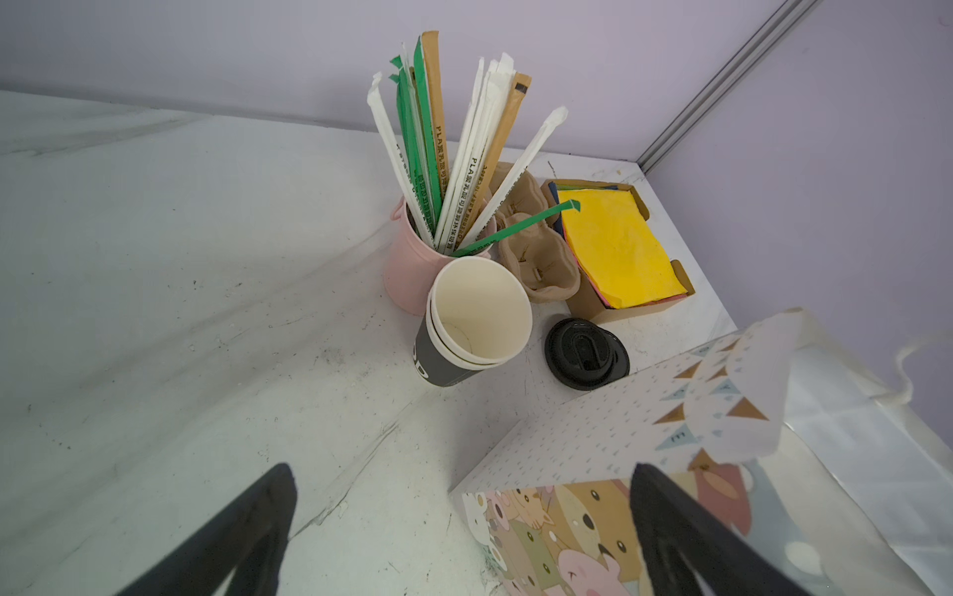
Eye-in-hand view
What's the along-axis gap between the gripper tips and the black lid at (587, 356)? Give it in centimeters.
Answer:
27.6 cm
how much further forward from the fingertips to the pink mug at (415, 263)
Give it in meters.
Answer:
0.232 m
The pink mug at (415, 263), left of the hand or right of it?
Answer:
left
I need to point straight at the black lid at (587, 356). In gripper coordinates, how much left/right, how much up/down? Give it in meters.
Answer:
right 0.148 m and down 0.166 m
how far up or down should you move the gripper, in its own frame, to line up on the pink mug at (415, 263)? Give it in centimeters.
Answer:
down 3.1 cm
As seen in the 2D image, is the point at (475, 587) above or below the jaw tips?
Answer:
below
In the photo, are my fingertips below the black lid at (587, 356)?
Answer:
yes
